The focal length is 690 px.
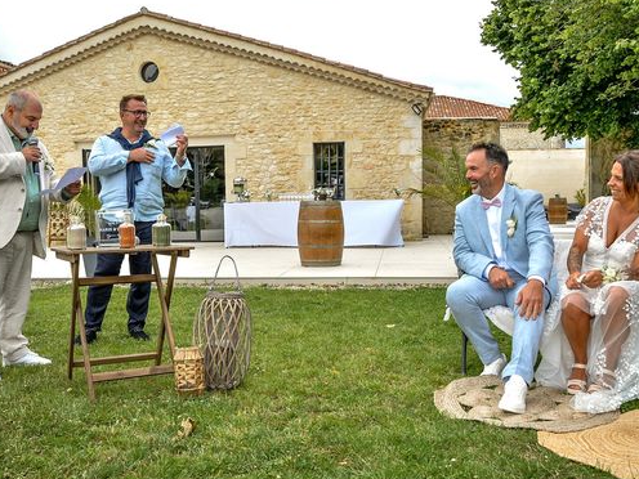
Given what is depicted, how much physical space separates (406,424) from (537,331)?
994mm

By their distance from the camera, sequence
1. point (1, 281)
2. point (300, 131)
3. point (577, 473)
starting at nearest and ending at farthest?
point (577, 473), point (1, 281), point (300, 131)

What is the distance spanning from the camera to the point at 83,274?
1079cm

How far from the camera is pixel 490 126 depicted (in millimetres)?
17332

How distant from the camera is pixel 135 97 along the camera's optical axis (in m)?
5.21

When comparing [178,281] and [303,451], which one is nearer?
[303,451]

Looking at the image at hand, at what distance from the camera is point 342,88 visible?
16.0m

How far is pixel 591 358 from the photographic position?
3914mm

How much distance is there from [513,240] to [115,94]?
14652 mm

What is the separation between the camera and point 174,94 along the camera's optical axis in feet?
54.8

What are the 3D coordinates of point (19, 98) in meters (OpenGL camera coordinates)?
(-1.92, 0.91, -4.50)

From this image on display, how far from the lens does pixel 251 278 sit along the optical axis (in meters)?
9.11

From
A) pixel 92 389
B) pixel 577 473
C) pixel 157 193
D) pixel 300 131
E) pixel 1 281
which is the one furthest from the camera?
pixel 300 131

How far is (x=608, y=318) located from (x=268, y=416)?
6.28ft

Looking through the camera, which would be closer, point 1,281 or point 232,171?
point 1,281

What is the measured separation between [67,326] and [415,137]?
10951 millimetres

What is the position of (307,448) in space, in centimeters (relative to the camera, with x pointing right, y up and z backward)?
(-5, -94, -309)

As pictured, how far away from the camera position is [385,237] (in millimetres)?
13839

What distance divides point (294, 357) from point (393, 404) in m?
1.29

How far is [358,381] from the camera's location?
419 cm

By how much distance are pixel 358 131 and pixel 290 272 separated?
7.09 metres

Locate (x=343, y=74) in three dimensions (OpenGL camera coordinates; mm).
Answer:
(545, 3765, -15800)

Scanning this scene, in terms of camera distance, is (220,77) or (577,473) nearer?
(577,473)
